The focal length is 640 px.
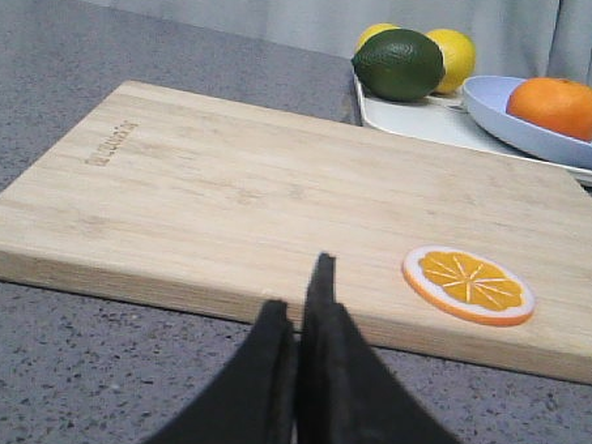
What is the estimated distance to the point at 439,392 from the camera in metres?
0.246

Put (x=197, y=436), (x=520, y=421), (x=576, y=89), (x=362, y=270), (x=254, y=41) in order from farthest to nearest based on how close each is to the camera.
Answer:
(x=254, y=41)
(x=576, y=89)
(x=362, y=270)
(x=520, y=421)
(x=197, y=436)

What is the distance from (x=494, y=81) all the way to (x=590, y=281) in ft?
1.271

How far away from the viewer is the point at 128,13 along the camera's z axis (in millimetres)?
756

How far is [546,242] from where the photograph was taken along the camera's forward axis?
13.88 inches

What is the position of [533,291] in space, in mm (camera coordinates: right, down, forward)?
(110, 32, 297)

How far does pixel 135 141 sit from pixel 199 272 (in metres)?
0.136

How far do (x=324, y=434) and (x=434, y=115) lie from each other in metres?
0.549

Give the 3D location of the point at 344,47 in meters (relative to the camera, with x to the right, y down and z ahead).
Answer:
(0.059, -0.214, 0.780)

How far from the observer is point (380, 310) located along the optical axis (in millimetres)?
260

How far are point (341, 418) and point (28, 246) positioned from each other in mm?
203

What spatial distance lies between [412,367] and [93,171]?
0.180m

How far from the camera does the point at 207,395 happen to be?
8.5 cm

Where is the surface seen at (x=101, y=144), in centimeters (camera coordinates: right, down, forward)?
(-10.6, -4.3, 35.2)

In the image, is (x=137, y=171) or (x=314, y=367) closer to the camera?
(x=314, y=367)

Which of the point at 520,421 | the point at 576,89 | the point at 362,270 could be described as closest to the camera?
the point at 520,421

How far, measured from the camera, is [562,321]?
0.913ft

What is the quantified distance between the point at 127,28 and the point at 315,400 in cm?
65.6

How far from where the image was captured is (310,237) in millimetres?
304

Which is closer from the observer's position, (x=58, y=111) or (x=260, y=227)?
(x=260, y=227)

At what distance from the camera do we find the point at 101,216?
28.3 cm

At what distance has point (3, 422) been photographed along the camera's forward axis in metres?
0.196
